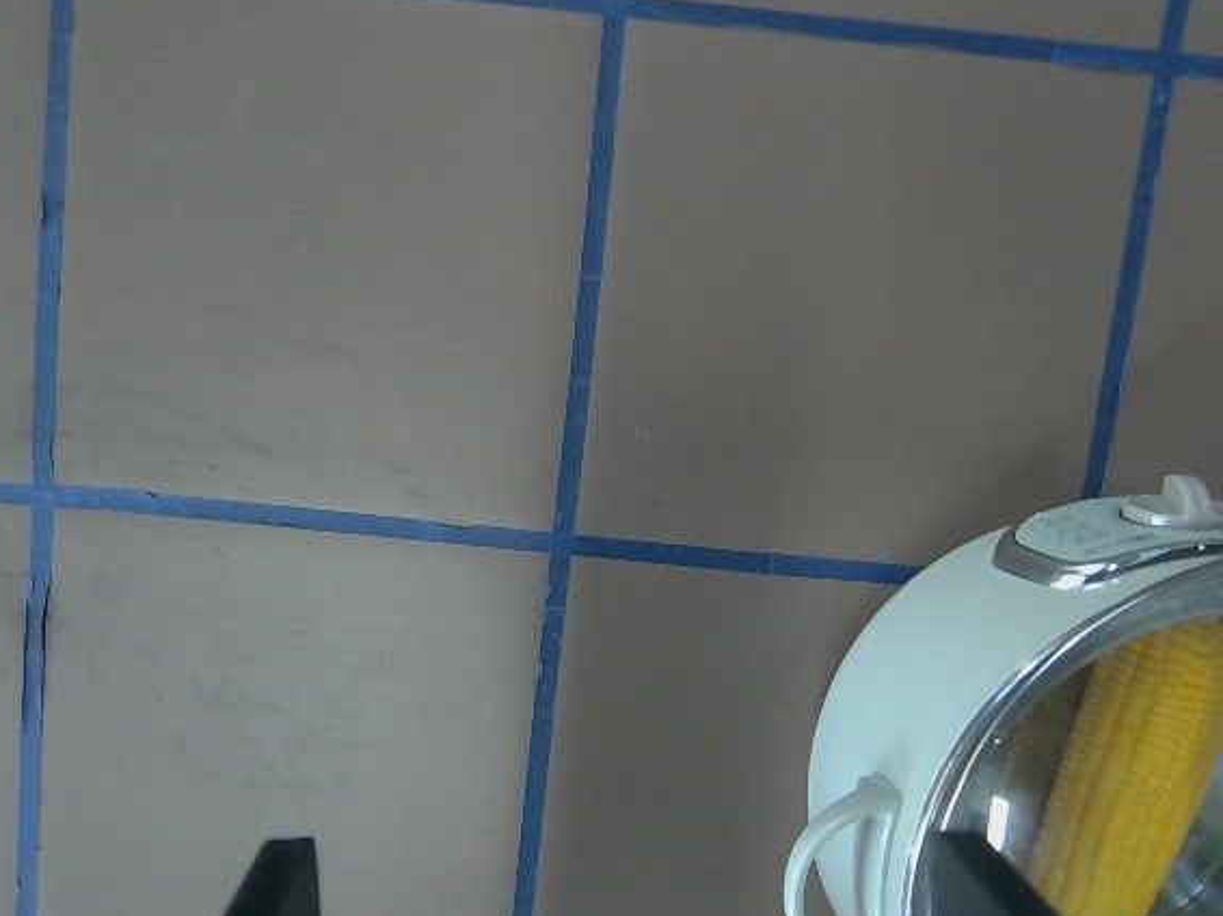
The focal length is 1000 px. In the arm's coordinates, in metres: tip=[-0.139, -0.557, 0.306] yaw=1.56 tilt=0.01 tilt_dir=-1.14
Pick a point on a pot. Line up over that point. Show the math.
Pot: at (899, 692)
Where the gripper would land: (569, 549)
Gap right in the image ~ 0.126 m
Gap up in the image ~ -0.043 m
Image right, in the arm's axes = (cos(yaw), sin(yaw)) = (cos(1.56), sin(1.56)) = (0.011, 1.000)
Image up, in the arm's axes = (-sin(yaw), cos(yaw)) = (-1.000, 0.011)
Move = gap right * image right + gap up * image up = 0.126 * (0.011, 1.000) + (-0.043) * (-1.000, 0.011) = (0.044, 0.126) m
New position = tip + move = (-0.139, -0.557) + (0.044, 0.126) = (-0.095, -0.431) m
Distance to move = sqrt(0.044**2 + 0.126**2) = 0.133 m
Lined up to begin with (within 0.02 m)? 0.133 >= 0.02, so no
